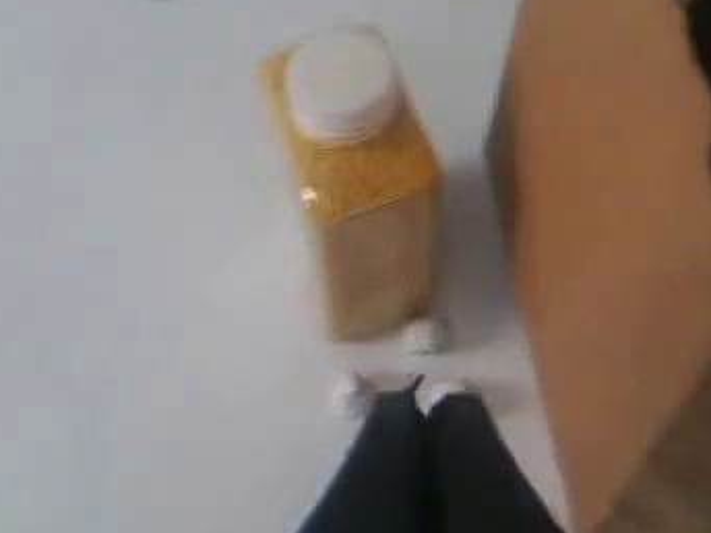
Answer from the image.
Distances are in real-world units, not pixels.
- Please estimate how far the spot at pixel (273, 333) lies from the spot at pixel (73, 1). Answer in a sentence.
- distance from the spot at pixel (273, 333) to the spot at pixel (73, 1) is roughly 23.6 cm
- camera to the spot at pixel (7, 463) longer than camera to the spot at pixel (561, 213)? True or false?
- True
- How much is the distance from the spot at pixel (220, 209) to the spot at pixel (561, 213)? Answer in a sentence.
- The distance separating the spot at pixel (220, 209) and the spot at pixel (561, 213) is roughly 20.2 cm.
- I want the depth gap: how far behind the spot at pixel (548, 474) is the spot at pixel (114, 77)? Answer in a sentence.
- Along the viewing axis, the spot at pixel (114, 77) lies beyond the spot at pixel (548, 474) by 10.5 cm.
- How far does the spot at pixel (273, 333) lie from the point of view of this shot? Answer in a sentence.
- Judging by eye, the spot at pixel (273, 333) is 48.1 cm from the camera.
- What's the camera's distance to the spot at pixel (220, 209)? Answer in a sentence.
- The distance from the camera to the spot at pixel (220, 209) comes out to 51.2 cm.
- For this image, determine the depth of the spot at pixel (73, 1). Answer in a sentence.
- Along the camera's viewing axis, the spot at pixel (73, 1) is 57.5 cm out.
